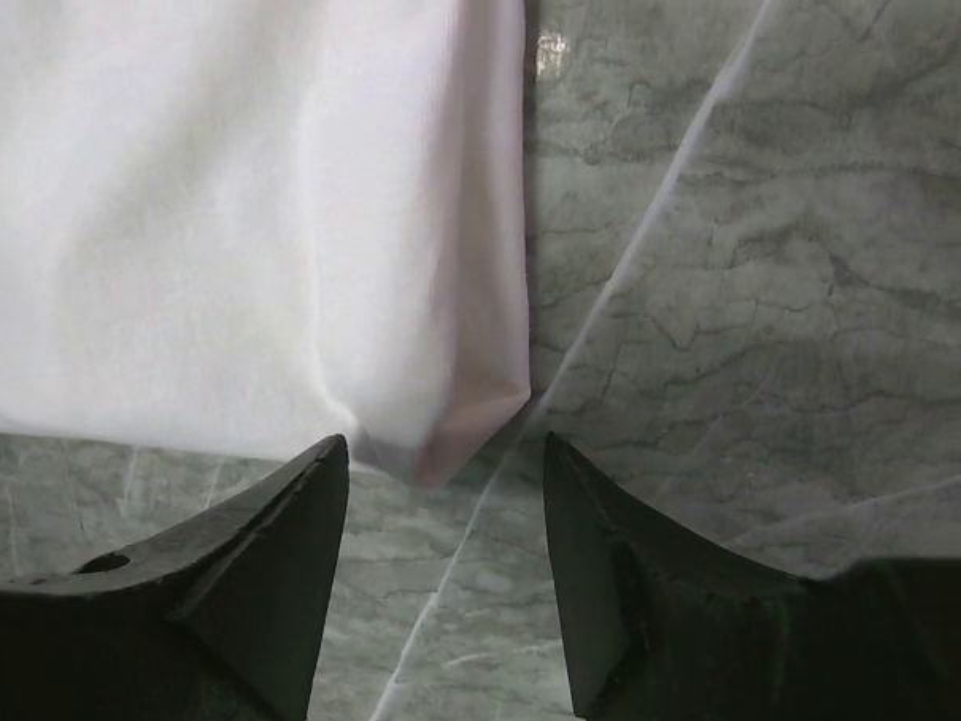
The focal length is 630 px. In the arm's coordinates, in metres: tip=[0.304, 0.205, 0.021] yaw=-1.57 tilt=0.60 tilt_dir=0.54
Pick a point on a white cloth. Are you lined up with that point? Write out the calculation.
White cloth: pixel (235, 213)
Going straight down, the gripper lands at: (442, 453)
Gap right in the picture: about -0.045 m
Gap up in the picture: about 0.055 m
Picture right, in the arm's axes = (cos(yaw), sin(yaw)) = (cos(-1.57), sin(-1.57)) = (0.001, -1.000)
Picture up, in the arm's axes = (-sin(yaw), cos(yaw)) = (1.000, 0.001)
Move = gap right * picture right + gap up * picture up = -0.045 * (0.001, -1.000) + 0.055 * (1.000, 0.001) = (0.055, 0.045) m
New position = tip + move = (0.304, 0.205) + (0.055, 0.045) = (0.359, 0.250) m
Distance to move = sqrt(0.055^2 + 0.045^2) = 0.071 m
Lined up (within 0.02 m)? 0.071 >= 0.02, so no
